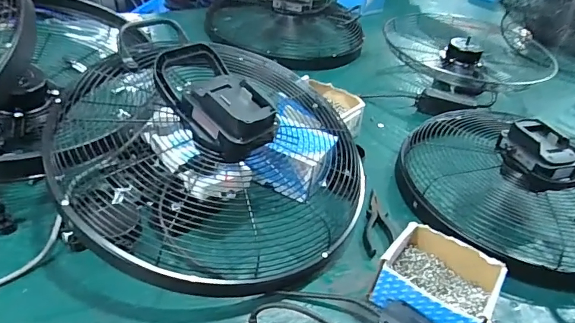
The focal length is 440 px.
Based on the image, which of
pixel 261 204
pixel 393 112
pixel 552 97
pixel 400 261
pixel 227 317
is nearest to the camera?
pixel 227 317

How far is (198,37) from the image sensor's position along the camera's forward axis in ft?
4.117

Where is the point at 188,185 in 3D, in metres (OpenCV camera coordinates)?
(-0.147, 0.036, 0.658)

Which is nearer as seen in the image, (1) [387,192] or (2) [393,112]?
(1) [387,192]

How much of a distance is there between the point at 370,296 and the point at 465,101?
0.613 m

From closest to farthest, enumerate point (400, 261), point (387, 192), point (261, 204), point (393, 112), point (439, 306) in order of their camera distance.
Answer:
point (439, 306), point (400, 261), point (261, 204), point (387, 192), point (393, 112)

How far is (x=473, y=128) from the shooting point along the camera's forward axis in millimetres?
793

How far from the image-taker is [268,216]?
0.642 meters

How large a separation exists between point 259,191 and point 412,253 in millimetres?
248

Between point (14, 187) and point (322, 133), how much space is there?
1.561 feet

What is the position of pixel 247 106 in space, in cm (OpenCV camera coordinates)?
(-5.2, -7.4, 59.3)

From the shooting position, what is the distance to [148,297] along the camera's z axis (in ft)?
1.749

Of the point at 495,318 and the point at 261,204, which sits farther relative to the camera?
the point at 261,204

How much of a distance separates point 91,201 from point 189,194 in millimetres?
130

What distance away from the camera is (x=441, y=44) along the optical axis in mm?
1152

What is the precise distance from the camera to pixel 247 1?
49.47 inches

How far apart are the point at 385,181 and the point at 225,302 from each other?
37.4 cm

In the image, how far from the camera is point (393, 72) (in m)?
1.115

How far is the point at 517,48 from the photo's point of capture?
1.347 metres

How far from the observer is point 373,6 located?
4.687 ft

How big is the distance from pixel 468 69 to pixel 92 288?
97.8cm

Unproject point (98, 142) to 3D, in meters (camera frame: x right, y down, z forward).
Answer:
(-0.260, -0.026, 0.620)

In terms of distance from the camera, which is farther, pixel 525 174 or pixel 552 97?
pixel 552 97
